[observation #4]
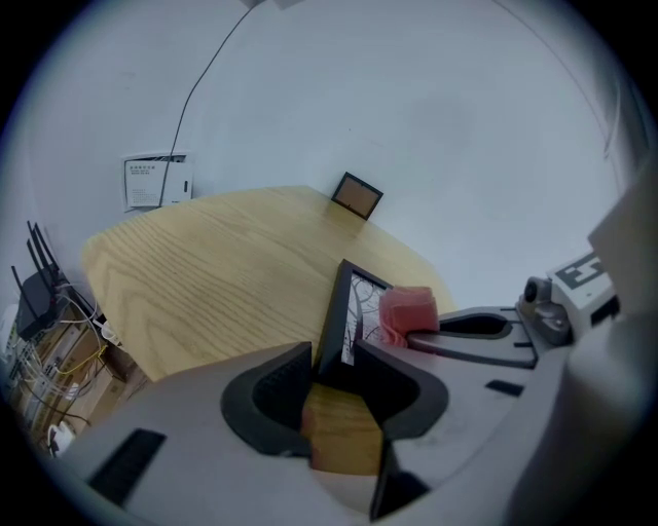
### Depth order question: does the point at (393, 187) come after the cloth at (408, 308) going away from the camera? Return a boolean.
true

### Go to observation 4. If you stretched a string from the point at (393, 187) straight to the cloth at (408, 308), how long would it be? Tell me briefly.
It comes to 491 millimeters.

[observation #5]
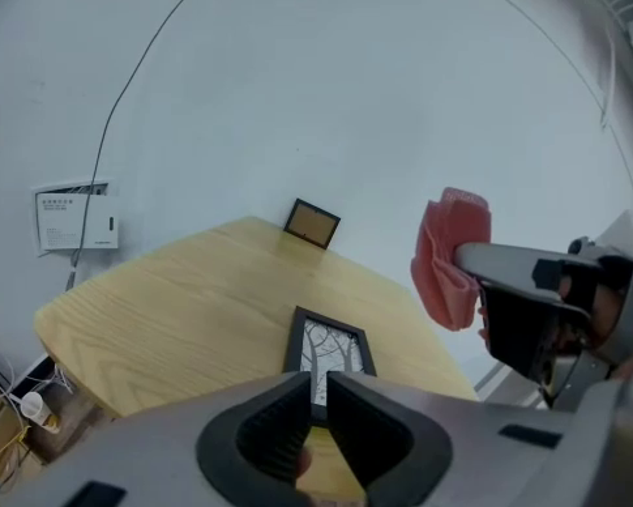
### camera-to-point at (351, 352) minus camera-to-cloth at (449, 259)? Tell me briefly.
102 millimeters, approximately.

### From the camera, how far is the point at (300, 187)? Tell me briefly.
Roughly 593 millimeters.

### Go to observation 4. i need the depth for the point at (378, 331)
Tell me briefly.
Roughly 143 millimeters from the viewpoint.

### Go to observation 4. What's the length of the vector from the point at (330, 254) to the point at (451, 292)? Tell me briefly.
About 688 millimeters apart.

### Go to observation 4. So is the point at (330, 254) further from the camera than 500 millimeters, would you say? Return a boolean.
false

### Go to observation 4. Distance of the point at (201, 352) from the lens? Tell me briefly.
About 71 millimeters.

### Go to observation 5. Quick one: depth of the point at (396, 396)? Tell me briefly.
Estimated at 68 millimeters.

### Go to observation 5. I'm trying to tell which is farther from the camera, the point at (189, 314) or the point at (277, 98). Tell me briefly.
The point at (277, 98) is further away.

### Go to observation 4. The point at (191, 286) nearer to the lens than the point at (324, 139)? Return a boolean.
true

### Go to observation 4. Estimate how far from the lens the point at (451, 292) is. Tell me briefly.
I'd say 604 millimeters.

